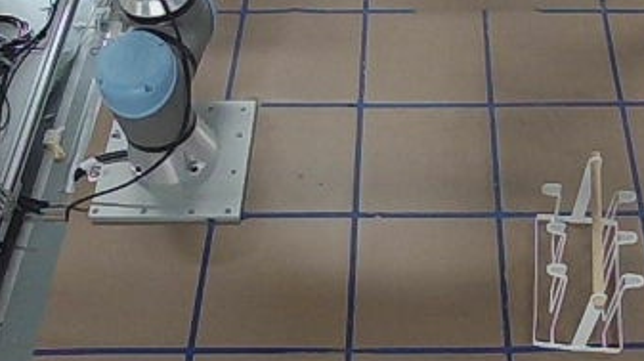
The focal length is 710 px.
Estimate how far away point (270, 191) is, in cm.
121.1
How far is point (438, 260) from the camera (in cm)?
114.1
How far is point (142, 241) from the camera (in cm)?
115.6
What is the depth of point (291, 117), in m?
1.29
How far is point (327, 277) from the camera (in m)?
1.12
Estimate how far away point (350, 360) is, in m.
1.05
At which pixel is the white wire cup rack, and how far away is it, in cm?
(574, 291), 110.3 cm
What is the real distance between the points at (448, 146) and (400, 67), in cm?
20.8
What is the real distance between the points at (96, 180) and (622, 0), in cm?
106.4
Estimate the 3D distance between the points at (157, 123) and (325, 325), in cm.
39.9
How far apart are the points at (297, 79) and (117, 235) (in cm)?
43.5
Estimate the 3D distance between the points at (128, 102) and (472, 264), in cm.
57.1
